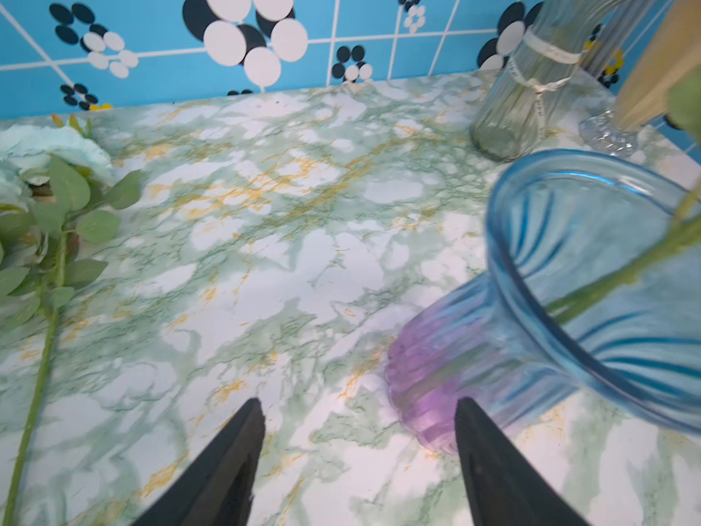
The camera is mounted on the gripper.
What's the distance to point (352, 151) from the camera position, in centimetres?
Around 43.0 centimetres.
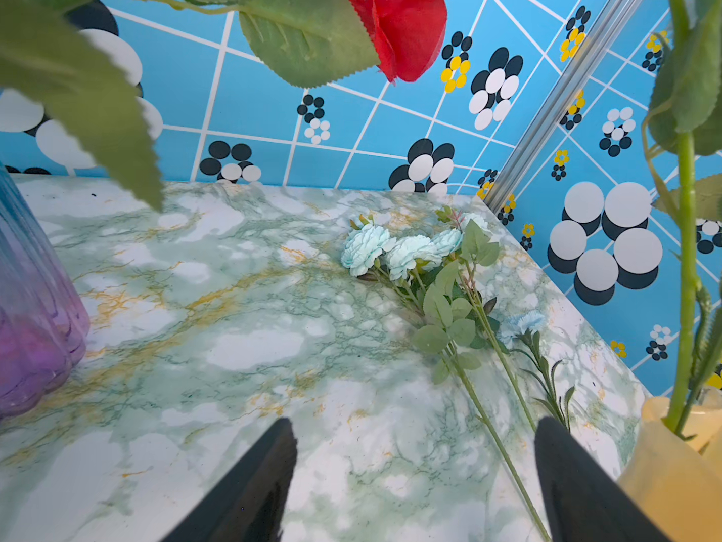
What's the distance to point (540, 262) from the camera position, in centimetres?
Around 71.8 centimetres.
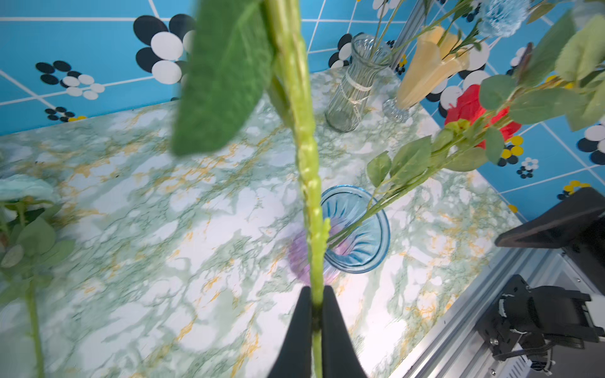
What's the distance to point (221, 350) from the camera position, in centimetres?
Around 34.3 centimetres.
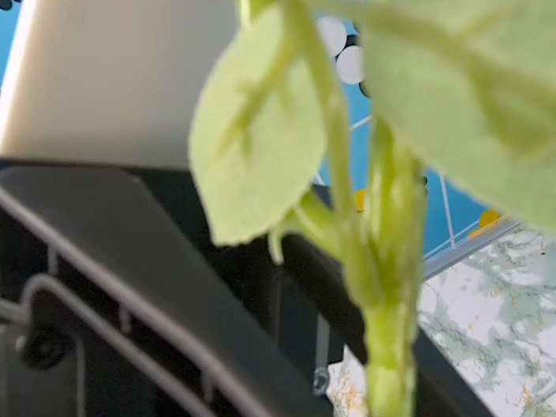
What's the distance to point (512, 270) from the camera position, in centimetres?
Around 54.9 centimetres.
